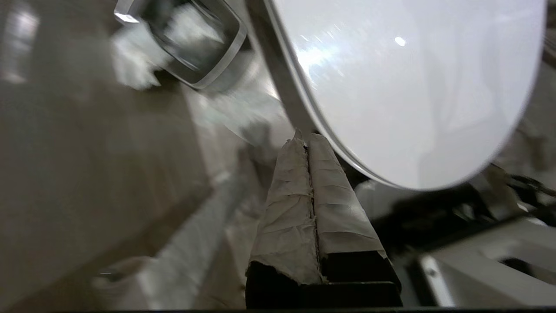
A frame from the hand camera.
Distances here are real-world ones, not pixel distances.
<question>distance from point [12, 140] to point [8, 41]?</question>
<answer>Approx. 129 mm</answer>
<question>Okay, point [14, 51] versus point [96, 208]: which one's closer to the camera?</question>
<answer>Point [14, 51]</answer>
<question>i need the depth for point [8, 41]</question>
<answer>Approx. 336 mm</answer>
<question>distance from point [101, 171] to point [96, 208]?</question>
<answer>Approx. 61 mm</answer>
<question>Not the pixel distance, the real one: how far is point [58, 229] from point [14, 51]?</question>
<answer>Approx. 225 mm</answer>
